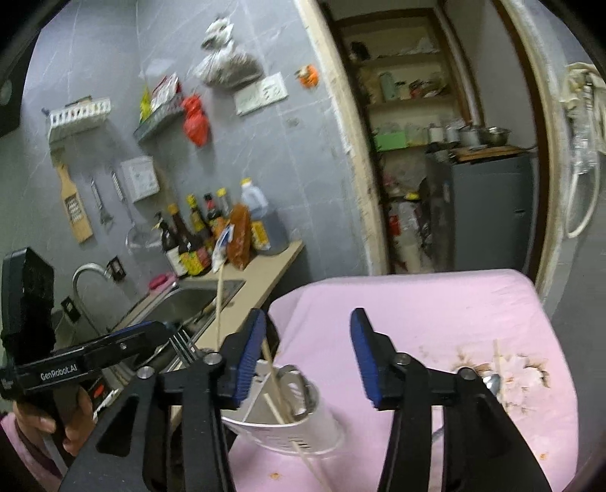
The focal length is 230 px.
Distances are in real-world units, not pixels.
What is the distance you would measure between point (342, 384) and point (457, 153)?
110.1cm

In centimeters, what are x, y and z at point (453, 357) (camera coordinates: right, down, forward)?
(22.3, 15.2, 27.2)

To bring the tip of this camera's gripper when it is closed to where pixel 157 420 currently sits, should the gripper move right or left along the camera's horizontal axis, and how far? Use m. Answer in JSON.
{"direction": "left", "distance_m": 0.046}

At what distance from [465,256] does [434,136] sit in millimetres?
1032

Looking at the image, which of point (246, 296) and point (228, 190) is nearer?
point (246, 296)

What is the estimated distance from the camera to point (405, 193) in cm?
175.4

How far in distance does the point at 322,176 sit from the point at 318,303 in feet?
1.319

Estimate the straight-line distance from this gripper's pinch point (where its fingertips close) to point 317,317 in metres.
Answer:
0.288

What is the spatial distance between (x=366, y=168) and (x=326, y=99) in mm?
236

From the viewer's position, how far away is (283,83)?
540 millimetres

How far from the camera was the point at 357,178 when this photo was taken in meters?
0.641

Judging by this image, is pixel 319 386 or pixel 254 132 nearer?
pixel 319 386

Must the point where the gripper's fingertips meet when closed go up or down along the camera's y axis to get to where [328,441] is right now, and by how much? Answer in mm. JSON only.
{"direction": "down", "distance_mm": 168}

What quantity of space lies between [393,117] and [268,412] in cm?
202.3

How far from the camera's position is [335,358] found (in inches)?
13.45

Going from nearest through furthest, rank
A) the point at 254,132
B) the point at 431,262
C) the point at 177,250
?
1. the point at 254,132
2. the point at 177,250
3. the point at 431,262

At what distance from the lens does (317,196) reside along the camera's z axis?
0.701 m

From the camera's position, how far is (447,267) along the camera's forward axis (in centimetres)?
115.9

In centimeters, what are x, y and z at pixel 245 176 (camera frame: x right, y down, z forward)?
(-20.1, -26.8, 74.6)

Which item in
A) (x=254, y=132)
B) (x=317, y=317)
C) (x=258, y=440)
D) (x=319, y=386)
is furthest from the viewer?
(x=254, y=132)

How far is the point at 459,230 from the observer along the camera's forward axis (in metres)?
0.912

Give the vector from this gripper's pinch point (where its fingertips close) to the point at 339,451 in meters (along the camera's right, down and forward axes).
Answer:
(0.041, 0.203, 0.078)

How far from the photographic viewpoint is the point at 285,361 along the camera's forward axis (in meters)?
0.354

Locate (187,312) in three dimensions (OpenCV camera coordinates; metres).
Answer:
(-0.407, 0.196, 0.720)

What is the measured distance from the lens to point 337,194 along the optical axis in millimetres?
679

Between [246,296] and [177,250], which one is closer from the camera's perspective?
[246,296]

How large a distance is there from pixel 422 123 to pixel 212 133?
64.93 inches
